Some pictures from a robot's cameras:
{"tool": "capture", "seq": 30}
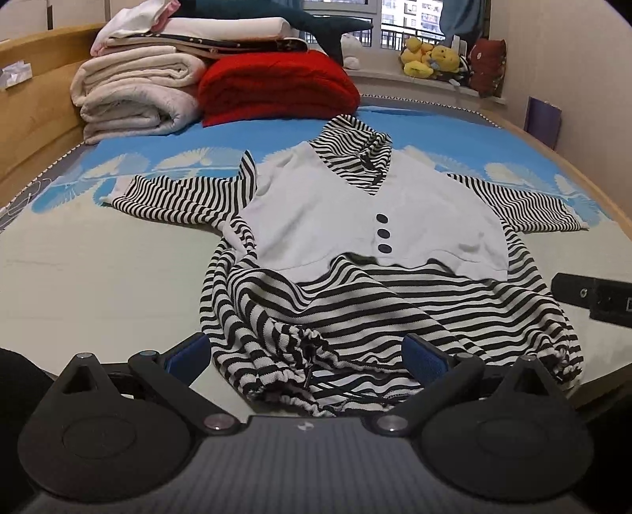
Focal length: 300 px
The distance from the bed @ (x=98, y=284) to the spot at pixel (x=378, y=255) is 42.1 cm.
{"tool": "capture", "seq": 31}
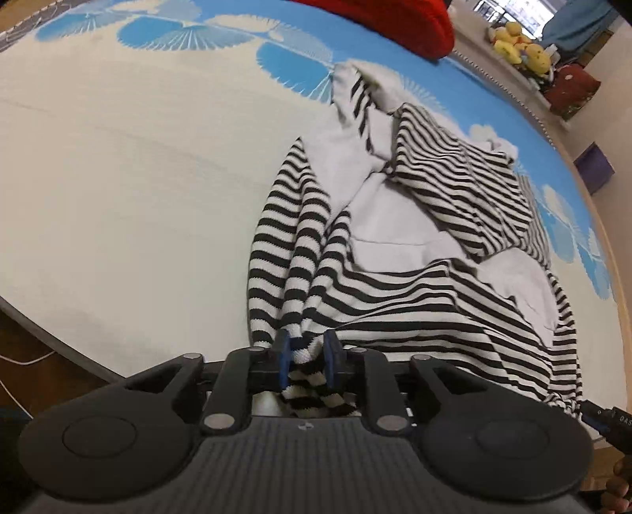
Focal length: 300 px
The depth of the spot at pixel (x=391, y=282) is 25.4 cm.
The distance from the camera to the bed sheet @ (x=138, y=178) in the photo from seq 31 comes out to 22.9 cm.
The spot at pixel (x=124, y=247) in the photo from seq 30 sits 43.6 cm from the camera.
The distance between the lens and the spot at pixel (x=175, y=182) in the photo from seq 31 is 23.9 cm.
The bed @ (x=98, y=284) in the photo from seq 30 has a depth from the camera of 36.8 cm.
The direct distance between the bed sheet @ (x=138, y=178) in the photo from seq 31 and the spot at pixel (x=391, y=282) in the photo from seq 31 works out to 25.1 cm.
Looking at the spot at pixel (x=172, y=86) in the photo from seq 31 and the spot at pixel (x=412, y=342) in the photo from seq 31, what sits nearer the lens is the spot at pixel (x=412, y=342) in the photo from seq 31.
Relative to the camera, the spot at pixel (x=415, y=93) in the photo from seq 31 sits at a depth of 52.0 cm.
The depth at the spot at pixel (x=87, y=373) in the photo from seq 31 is 15.7 cm.
